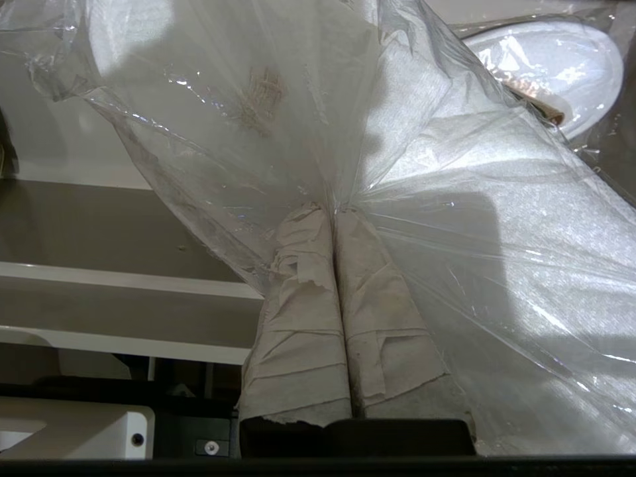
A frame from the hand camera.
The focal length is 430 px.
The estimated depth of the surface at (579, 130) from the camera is 35.8 cm.
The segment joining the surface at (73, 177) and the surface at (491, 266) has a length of 44.7 cm.
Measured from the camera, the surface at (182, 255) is 37.8 cm away.
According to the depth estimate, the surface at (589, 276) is 14.0 cm from the camera.
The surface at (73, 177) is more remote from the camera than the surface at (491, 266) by 30.5 cm.
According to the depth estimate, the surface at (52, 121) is 41.0 cm from the camera.
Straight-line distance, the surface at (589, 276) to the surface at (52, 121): 46.2 cm.
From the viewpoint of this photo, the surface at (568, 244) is 14.1 cm away.
